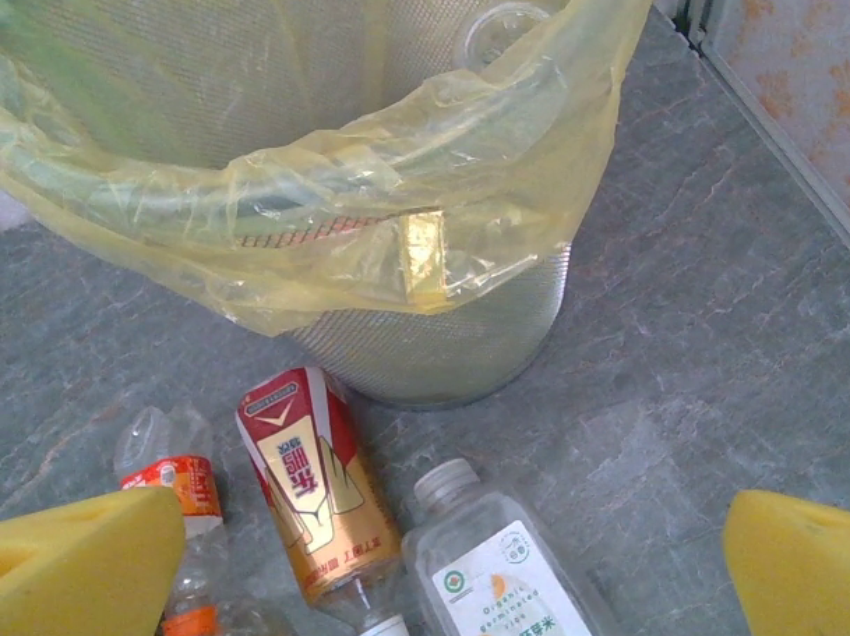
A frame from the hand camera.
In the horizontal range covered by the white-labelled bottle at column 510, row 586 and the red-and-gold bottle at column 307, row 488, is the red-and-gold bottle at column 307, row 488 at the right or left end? Left
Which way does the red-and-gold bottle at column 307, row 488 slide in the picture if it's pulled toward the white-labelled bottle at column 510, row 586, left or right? Right
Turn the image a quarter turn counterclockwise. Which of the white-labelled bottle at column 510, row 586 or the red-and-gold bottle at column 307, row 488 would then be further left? The red-and-gold bottle
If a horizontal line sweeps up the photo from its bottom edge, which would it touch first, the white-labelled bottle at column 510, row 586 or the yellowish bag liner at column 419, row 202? The white-labelled bottle
